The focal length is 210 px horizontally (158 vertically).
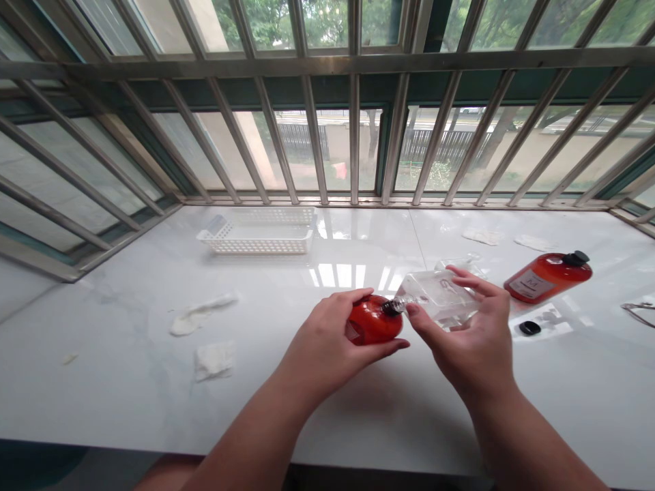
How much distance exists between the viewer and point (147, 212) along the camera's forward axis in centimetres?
73.7

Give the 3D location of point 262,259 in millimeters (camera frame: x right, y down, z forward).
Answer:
(-157, 46, 534)

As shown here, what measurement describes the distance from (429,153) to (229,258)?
0.62m

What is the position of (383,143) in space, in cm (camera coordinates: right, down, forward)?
(15.5, -36.9, 55.7)

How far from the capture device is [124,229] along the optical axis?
0.66 metres

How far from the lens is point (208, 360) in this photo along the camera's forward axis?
1.168 ft

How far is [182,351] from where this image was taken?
0.38m

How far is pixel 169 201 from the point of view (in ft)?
2.54

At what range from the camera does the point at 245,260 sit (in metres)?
0.54

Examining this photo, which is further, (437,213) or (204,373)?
(437,213)

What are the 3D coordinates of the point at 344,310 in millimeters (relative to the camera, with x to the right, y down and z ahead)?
(20, 99, 245)

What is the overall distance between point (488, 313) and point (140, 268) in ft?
2.35

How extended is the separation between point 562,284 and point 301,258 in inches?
19.40

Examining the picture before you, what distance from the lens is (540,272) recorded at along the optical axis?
31.8cm

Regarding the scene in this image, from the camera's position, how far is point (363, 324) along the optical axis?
25.0cm

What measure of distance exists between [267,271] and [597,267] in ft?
3.43

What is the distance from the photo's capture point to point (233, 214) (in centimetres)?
61.4

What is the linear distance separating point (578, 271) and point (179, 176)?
104.2 cm

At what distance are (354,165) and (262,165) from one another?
182.4 cm
